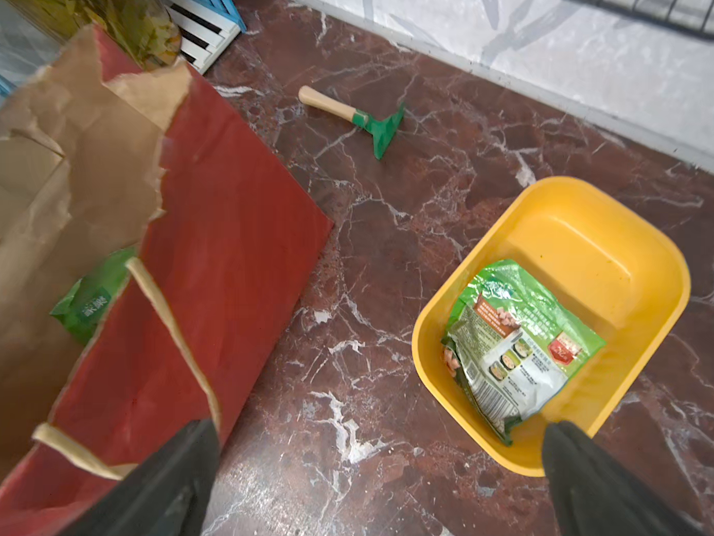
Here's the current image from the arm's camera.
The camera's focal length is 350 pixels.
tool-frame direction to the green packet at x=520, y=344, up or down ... down
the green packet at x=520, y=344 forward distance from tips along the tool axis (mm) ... 211
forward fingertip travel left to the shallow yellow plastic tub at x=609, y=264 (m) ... 0.262
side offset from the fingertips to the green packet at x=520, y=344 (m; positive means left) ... -0.145
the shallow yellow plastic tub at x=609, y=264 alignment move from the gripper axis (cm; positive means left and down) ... (-24.9, 10.5)
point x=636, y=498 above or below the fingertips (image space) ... below
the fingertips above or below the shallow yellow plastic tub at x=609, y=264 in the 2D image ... below
